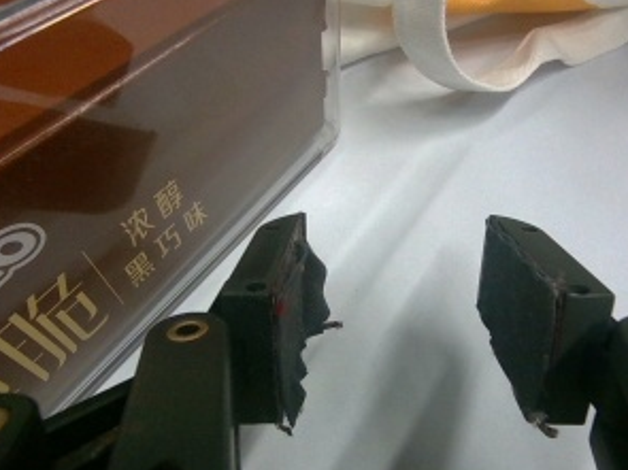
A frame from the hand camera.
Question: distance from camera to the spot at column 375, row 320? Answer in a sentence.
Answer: Judging by eye, the spot at column 375, row 320 is 12.1 centimeters from the camera.

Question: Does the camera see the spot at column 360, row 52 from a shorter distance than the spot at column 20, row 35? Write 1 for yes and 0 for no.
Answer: 0

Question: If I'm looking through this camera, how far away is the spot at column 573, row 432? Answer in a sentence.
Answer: The distance from the camera to the spot at column 573, row 432 comes out to 10.2 centimeters.

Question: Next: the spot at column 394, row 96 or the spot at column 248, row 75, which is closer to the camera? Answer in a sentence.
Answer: In this photo, of the spot at column 394, row 96 and the spot at column 248, row 75, the one closer to the camera is the spot at column 248, row 75.

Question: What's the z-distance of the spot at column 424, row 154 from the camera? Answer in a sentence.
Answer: The camera is separated from the spot at column 424, row 154 by 15.6 centimeters.

